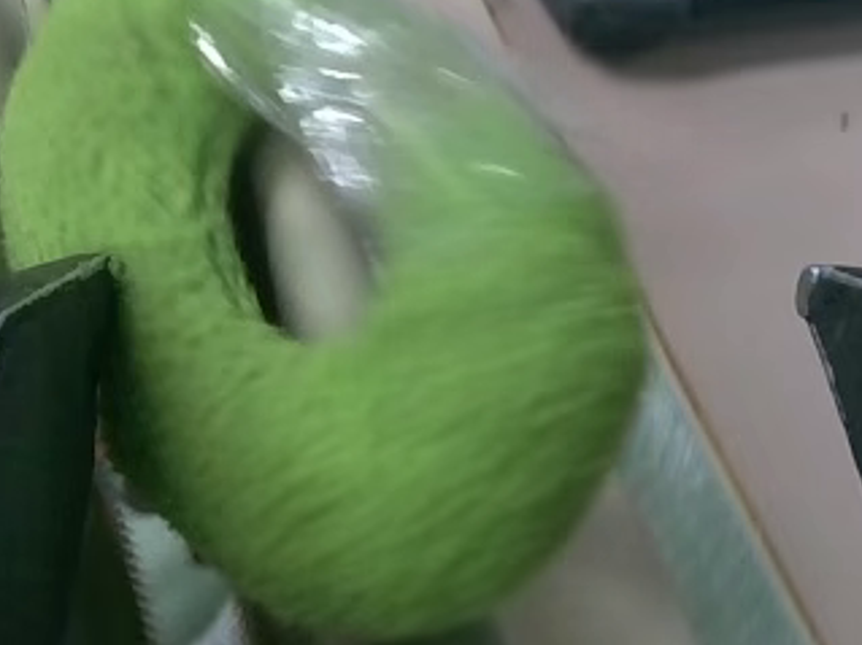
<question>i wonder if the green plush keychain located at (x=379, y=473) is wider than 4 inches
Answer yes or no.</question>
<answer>no</answer>
